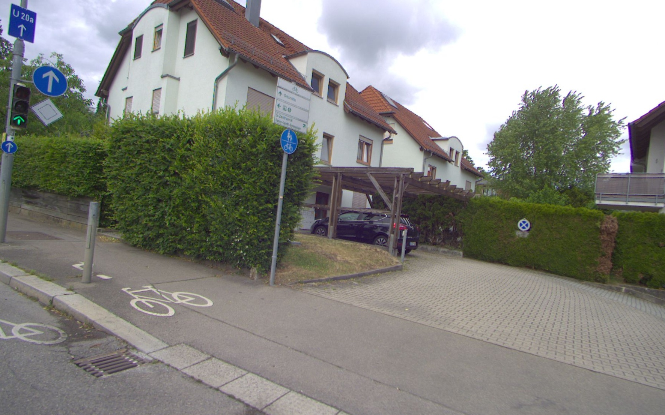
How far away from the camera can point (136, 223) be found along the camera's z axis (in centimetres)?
883

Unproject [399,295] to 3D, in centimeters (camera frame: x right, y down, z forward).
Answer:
(130, 165, 707)

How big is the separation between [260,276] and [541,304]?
19.2 feet

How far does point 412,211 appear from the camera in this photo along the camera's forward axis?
16.6 meters

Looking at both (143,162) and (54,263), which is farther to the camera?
(143,162)

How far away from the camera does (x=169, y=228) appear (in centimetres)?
806

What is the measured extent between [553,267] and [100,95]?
2344cm

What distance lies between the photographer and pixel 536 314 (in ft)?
22.0

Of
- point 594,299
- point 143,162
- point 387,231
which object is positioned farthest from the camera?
point 387,231

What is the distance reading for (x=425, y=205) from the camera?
16571 mm

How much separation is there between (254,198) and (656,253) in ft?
43.0

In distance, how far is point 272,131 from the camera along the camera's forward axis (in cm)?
686

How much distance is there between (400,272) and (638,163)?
17078 mm

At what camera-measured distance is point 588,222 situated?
12518mm

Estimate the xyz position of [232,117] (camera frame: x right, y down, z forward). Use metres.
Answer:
(-1.90, -1.65, 7.21)

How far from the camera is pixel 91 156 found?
1050 centimetres

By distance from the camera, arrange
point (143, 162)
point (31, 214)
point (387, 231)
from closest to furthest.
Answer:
point (143, 162), point (387, 231), point (31, 214)

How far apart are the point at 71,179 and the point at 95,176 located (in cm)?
90

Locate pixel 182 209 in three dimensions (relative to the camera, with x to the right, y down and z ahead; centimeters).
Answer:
(-301, 5, 751)

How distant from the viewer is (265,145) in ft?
22.1

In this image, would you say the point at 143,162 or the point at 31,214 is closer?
the point at 143,162

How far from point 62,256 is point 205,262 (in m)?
2.60

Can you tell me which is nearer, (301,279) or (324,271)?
(301,279)
